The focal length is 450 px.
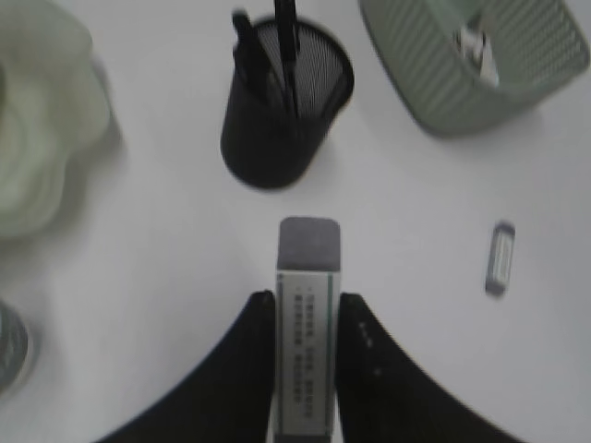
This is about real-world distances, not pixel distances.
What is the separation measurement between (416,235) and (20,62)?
1.071 ft

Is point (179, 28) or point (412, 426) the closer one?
point (412, 426)

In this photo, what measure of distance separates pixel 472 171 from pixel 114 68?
1.068 ft

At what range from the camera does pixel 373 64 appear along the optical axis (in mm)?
443

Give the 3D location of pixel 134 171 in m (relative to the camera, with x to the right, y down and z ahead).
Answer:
(-0.120, -0.025, 0.339)

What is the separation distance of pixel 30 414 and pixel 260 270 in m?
0.164

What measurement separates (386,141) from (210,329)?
22.5 cm

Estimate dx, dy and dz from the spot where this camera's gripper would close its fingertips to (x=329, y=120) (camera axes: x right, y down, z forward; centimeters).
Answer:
(1.9, -9.0, 17.3)

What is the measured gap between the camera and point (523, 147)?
1.500 feet

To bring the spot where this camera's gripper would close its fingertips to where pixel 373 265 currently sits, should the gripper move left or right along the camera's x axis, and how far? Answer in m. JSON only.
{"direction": "right", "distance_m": 0.060}

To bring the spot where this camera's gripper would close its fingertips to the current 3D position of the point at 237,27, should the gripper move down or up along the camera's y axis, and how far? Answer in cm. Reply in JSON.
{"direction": "up", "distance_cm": 14.2}

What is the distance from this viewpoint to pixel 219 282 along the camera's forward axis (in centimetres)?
32.5

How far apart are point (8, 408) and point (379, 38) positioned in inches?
16.33

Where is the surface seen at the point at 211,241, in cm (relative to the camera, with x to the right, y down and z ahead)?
(-6.2, 2.7, 33.5)

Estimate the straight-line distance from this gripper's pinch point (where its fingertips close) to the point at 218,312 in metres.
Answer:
0.209

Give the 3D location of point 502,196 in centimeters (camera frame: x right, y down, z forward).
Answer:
(19.3, -0.8, 42.5)

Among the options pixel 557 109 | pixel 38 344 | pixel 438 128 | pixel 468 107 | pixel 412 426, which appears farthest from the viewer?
pixel 557 109

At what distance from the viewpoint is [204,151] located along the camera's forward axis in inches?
14.16

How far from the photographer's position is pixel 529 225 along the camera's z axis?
0.420 metres

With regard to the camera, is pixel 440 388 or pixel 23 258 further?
pixel 23 258

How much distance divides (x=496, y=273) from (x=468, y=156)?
116 mm

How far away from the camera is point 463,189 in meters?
0.416

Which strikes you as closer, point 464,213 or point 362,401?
point 362,401

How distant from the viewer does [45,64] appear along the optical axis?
1.045ft

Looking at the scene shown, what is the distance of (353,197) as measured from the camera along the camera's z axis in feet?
1.254

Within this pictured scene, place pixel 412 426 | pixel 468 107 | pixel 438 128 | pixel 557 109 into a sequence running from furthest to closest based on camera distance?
pixel 557 109
pixel 438 128
pixel 468 107
pixel 412 426

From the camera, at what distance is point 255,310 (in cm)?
10.5
